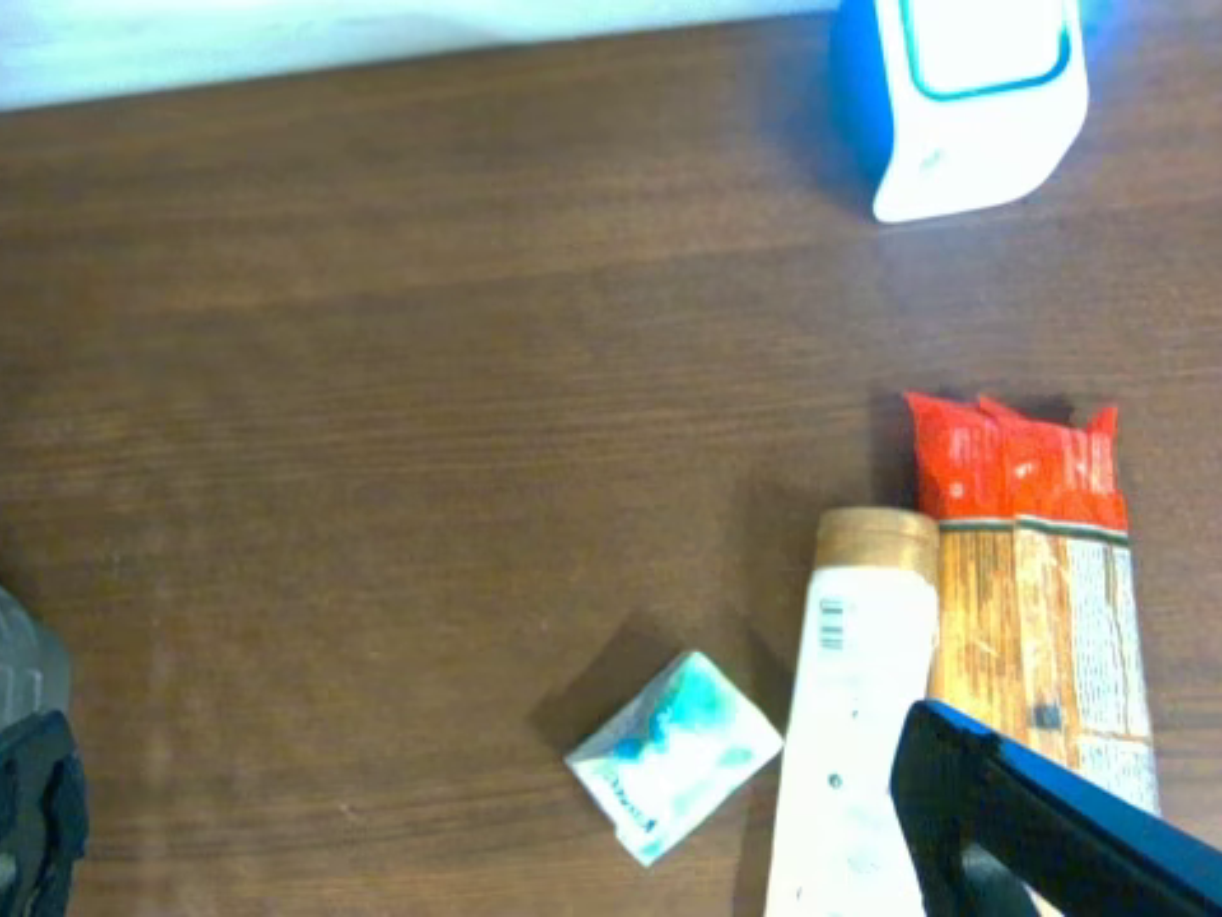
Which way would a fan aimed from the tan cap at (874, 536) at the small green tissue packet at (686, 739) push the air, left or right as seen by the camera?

Left.

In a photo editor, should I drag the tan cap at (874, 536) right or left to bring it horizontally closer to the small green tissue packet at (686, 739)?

Left.

